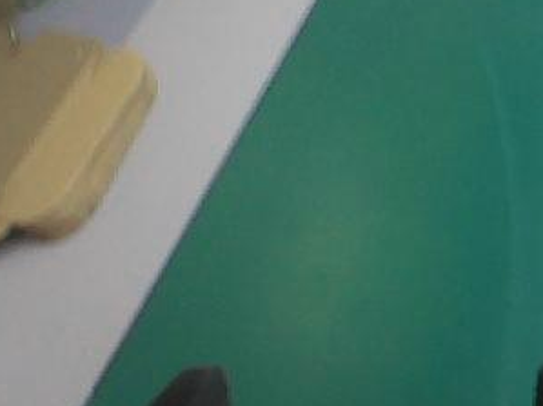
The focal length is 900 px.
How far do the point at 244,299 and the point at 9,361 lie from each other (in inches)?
5.18

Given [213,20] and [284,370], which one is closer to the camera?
[284,370]

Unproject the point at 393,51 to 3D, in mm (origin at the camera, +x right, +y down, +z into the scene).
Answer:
(78, -98, 575)

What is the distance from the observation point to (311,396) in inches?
17.26

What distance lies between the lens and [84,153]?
56.6cm

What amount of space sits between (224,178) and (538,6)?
0.767 feet

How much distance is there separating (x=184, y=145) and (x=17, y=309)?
0.139 meters

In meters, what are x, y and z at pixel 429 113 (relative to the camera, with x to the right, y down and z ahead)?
(0.095, -0.055, 0.536)

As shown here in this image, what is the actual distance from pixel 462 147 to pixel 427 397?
0.159 m

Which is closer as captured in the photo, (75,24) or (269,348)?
(269,348)

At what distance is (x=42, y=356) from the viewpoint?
19.89 inches

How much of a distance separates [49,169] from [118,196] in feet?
0.142

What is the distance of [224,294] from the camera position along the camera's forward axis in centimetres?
48.9

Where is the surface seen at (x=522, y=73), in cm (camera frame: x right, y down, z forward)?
(15.4, -8.0, 53.8)

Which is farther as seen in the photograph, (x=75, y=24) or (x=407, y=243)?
(x=75, y=24)

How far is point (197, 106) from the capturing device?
600 mm

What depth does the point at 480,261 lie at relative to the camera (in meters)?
0.464

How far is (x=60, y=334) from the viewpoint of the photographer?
0.511 m

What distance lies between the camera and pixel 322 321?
46.3cm

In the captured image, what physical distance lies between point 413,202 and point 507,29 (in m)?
0.148

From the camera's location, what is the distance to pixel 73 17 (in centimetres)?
68.7
